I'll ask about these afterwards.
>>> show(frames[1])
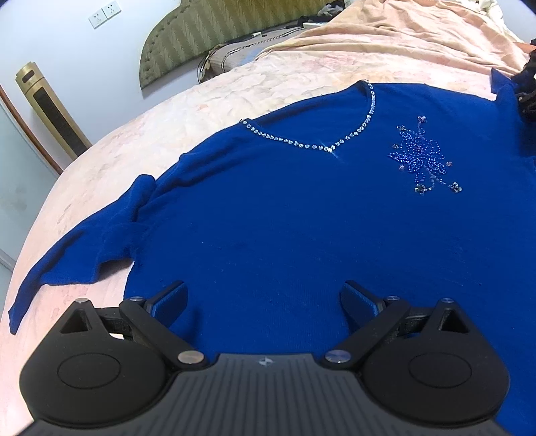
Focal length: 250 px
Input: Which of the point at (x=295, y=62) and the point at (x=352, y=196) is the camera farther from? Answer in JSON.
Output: {"result": "point at (x=295, y=62)"}
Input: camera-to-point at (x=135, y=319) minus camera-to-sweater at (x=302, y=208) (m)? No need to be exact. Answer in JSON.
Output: {"result_m": -0.12}
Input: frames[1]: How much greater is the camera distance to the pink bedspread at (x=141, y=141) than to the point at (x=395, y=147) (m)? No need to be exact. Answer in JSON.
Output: {"result_m": 0.23}
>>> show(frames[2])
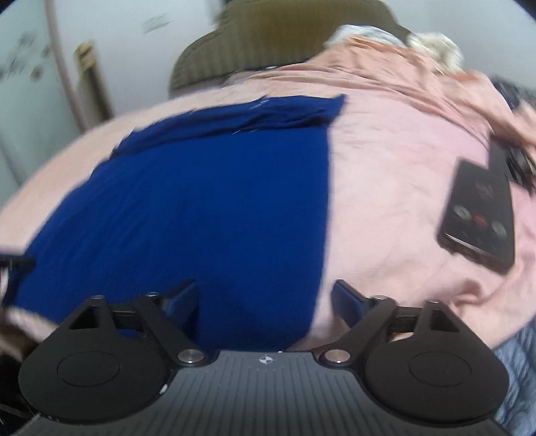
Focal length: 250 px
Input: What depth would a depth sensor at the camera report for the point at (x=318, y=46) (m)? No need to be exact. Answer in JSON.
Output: {"result_m": 1.38}
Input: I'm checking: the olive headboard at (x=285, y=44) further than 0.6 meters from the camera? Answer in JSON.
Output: {"result": true}
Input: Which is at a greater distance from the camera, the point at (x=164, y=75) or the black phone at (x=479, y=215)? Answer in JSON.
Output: {"result": "point at (x=164, y=75)"}
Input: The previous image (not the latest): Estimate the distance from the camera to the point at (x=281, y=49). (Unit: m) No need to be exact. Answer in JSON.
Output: {"result_m": 0.53}
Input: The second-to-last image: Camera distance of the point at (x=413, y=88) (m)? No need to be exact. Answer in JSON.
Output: {"result_m": 0.25}
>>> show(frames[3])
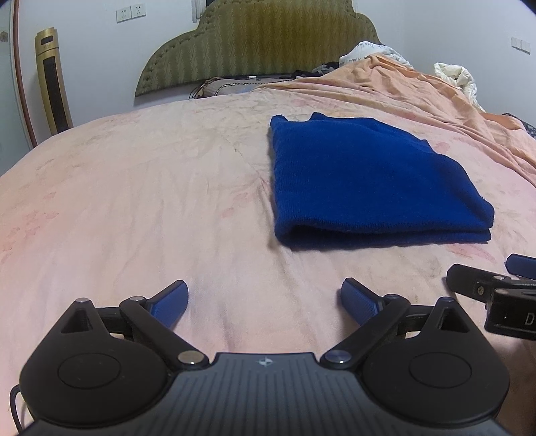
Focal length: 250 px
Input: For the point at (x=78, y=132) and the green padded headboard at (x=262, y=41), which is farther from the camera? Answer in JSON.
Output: {"result": "green padded headboard at (x=262, y=41)"}
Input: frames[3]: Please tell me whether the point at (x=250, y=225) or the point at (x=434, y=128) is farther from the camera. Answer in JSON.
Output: {"result": "point at (x=434, y=128)"}
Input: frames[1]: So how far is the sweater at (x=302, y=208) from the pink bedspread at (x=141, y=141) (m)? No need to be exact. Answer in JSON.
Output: {"result_m": 0.40}
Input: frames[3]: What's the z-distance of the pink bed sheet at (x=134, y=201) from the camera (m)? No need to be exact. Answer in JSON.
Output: {"result_m": 0.22}
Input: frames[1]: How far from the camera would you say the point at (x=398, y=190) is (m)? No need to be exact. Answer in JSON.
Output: {"result_m": 0.18}
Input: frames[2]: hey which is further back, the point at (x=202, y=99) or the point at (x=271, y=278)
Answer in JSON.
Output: {"result": "point at (x=202, y=99)"}
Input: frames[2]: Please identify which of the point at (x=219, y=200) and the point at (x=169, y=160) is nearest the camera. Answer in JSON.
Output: {"result": "point at (x=219, y=200)"}
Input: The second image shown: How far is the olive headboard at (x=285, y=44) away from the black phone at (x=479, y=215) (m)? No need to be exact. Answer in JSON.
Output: {"result_m": 1.68}
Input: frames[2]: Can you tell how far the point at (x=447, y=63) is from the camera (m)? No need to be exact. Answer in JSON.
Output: {"result_m": 0.53}
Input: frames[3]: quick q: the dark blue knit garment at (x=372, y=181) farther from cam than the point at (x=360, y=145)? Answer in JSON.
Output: {"result": false}
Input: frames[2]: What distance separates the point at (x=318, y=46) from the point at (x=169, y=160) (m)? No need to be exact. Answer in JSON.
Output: {"result_m": 1.64}
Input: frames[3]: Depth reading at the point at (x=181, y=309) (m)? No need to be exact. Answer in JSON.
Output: {"result_m": 0.13}
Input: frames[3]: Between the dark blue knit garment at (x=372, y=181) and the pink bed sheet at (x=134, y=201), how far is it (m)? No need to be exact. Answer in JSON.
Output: {"result_m": 0.22}
